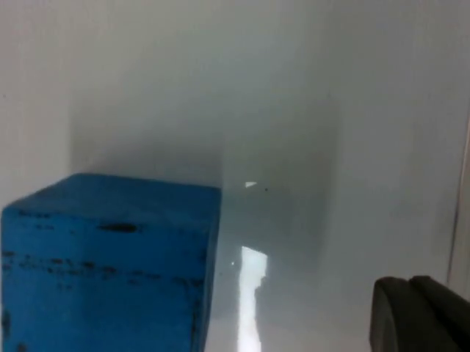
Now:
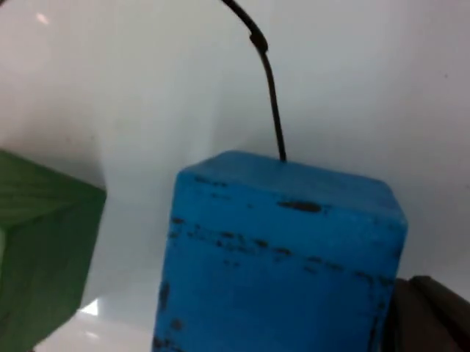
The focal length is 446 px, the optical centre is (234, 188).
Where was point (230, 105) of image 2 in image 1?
out of view
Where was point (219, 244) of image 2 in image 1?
moved
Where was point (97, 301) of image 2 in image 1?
out of view
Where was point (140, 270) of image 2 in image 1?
out of view
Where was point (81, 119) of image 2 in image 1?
out of view
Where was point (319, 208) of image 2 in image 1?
moved
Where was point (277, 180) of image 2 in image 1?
moved
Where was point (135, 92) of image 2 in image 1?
out of view
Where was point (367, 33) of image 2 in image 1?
out of view
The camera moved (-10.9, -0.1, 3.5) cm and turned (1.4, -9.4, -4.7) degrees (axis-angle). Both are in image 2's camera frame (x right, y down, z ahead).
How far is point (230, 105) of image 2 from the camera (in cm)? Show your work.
Match in image 1: out of view, so can't triangulate
Depth ≈ 14.6 cm
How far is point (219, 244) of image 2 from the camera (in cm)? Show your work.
Match in image 1: it moved, so can't triangulate
Depth ≈ 10.1 cm
